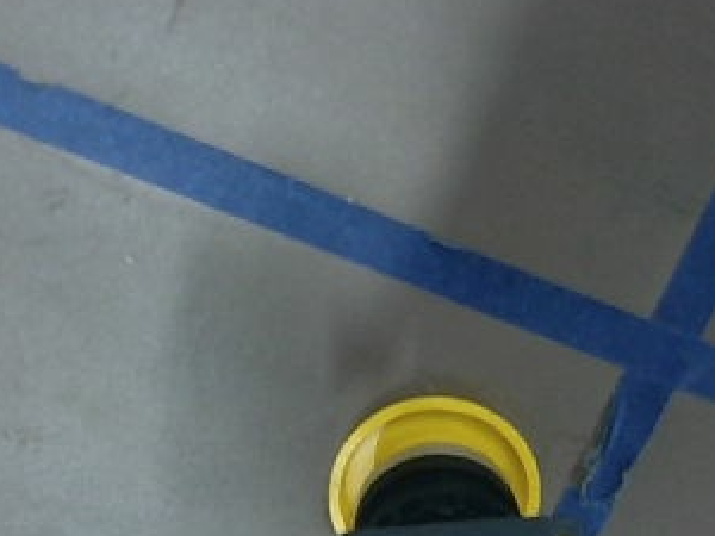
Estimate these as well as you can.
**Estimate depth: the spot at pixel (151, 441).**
0.204 m

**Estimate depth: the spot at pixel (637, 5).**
0.183 m

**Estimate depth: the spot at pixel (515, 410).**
0.203 m

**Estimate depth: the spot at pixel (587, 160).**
0.190 m

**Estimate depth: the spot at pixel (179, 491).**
0.207 m

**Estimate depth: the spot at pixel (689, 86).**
0.186 m

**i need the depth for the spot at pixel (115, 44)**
0.184 m

